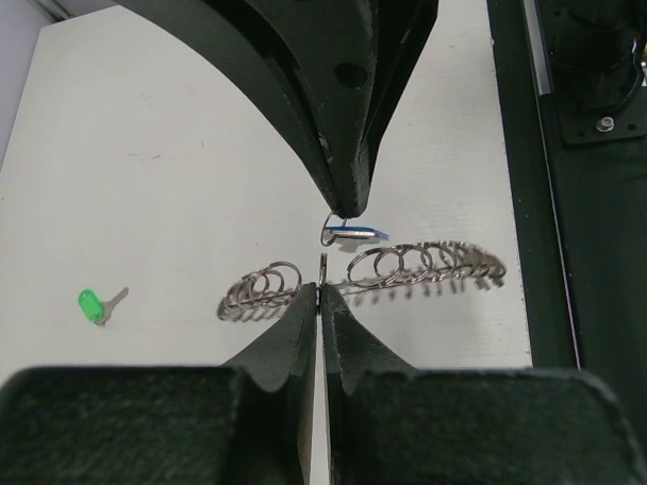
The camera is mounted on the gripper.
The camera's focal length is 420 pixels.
Input: Distance from camera to the point at (50, 337) minus distance to the point at (366, 83): what is it? Report lengths in inches. Just the number.
Output: 15.7
Input: how far away is the point at (283, 252) from the camera in this shot
Report lengths in inches. Just the number.
Output: 17.4
Input: Depth of the point at (156, 351) from the viewer? Report lengths in inches. Just the number.
Output: 17.8
Input: Say which is nearer to the lens: the point at (525, 28) or the point at (18, 23).
Output: point at (525, 28)
Input: What depth does the camera see the point at (338, 90) at? Report lengths in inches. Just the number.
Output: 4.2
Input: Determine the distance from the point at (338, 90) to the point at (50, 337). Report lengths in inches. Just the number.
Output: 21.4
